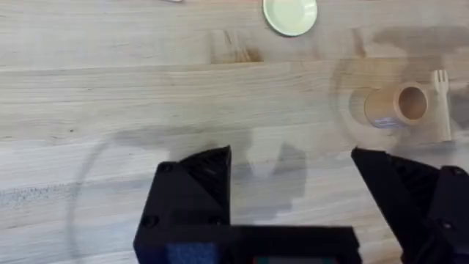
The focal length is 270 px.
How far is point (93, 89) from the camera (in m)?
0.329
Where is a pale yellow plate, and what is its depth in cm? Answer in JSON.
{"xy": [290, 15], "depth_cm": 38.0}
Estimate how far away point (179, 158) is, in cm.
34.7
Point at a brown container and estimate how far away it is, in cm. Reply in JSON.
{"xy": [396, 103], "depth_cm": 34.4}
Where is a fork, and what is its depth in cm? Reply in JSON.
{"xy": [440, 74], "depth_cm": 43.0}
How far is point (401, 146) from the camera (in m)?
0.412
